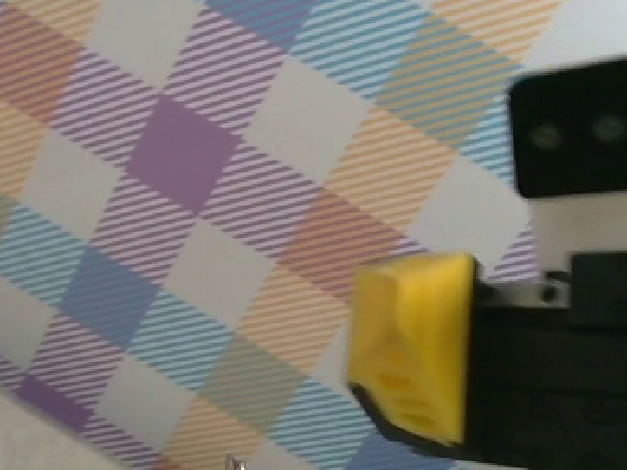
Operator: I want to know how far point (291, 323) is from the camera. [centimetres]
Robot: 68.8cm
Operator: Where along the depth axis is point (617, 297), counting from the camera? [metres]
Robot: 0.215m
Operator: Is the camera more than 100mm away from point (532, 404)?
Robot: yes
